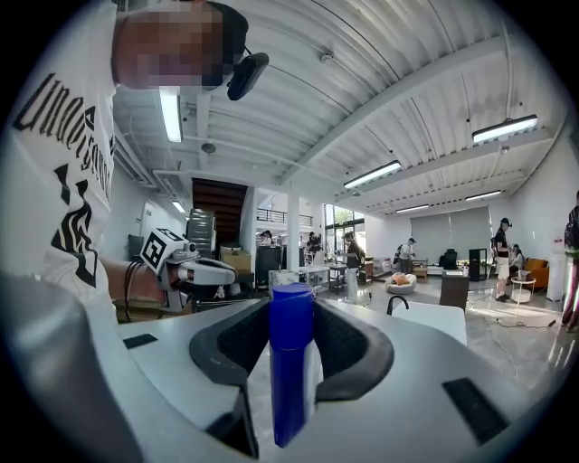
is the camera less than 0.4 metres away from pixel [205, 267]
Yes.
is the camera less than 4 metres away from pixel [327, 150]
Yes.
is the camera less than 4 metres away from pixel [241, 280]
Yes.
